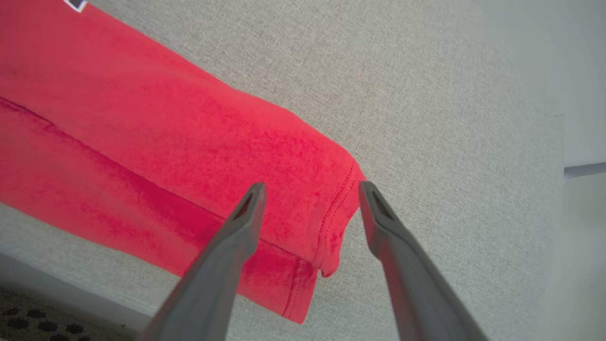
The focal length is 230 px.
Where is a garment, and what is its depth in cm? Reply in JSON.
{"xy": [139, 145], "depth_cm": 14.3}
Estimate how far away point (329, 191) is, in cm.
16.0
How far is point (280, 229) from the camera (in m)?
0.16
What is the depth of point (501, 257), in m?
0.25
